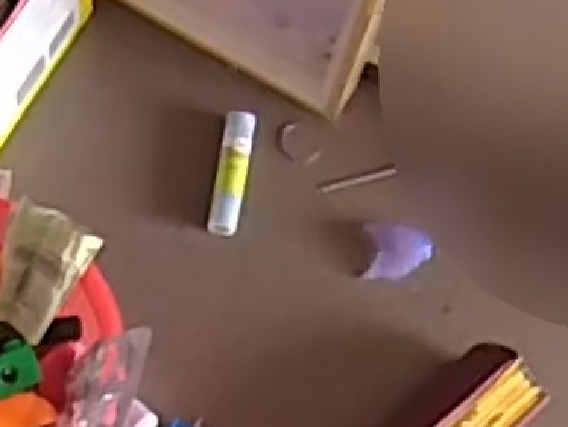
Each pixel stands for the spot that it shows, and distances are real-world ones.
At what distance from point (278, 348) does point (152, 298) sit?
7.5 centimetres

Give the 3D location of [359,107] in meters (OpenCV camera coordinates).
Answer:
(0.044, -0.063, 0.701)

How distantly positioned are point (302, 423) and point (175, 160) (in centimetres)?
16.3

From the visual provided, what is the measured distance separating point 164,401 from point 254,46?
209 millimetres

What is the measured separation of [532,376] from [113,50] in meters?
0.299

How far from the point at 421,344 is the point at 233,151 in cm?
14.8

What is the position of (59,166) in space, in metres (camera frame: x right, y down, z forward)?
(-0.128, -0.027, 0.664)

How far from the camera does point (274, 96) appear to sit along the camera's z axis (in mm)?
691

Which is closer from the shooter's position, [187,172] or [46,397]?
[46,397]

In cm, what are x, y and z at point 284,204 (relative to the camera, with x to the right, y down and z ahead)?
(0.0, -0.5, 66.4)

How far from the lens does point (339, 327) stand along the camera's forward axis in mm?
655

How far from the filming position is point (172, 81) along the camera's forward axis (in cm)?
68.4

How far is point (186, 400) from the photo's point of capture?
2.121 feet

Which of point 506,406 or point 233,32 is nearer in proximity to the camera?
point 506,406

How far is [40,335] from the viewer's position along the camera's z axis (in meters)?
0.559

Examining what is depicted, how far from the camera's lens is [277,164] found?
0.665 metres

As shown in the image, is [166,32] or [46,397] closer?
[46,397]

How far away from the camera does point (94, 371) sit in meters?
0.554

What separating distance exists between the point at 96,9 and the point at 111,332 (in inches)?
8.92

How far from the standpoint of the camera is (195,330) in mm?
653

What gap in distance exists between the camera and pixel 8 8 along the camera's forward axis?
0.580 m
